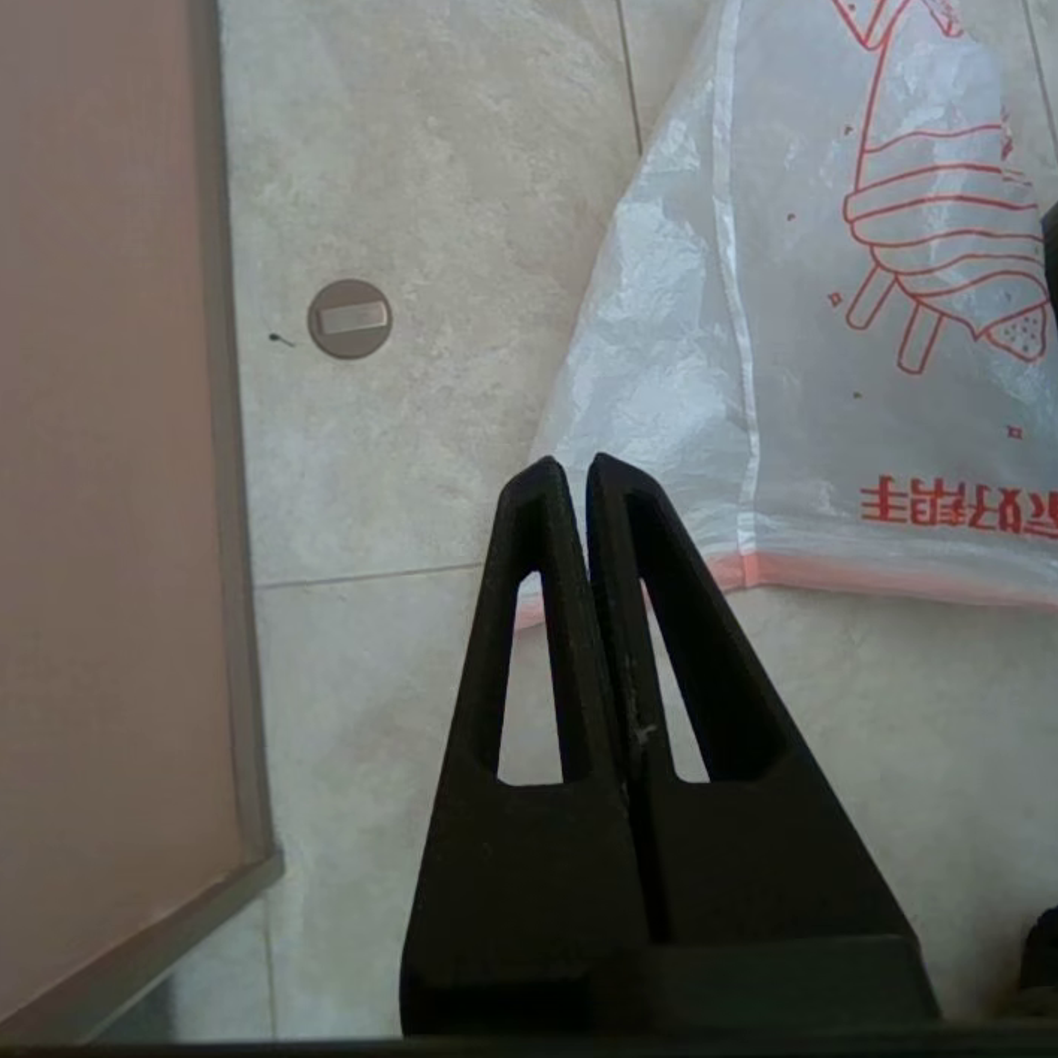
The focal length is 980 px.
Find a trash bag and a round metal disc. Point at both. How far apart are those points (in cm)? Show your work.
Trash bag: at (813, 365), depth ≈ 57.5 cm
Round metal disc: at (348, 320), depth ≈ 69.8 cm
Difference in the image plane ≈ 29.6 cm
Depth difference = 69.8 − 57.5 = 12.3 cm
Distance = √(difference in the image plane² + depth difference²) = √(29.6² + 12.3²) = 32.1 cm
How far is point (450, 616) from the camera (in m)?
0.65
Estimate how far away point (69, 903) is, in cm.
38.9
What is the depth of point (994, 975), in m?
0.61
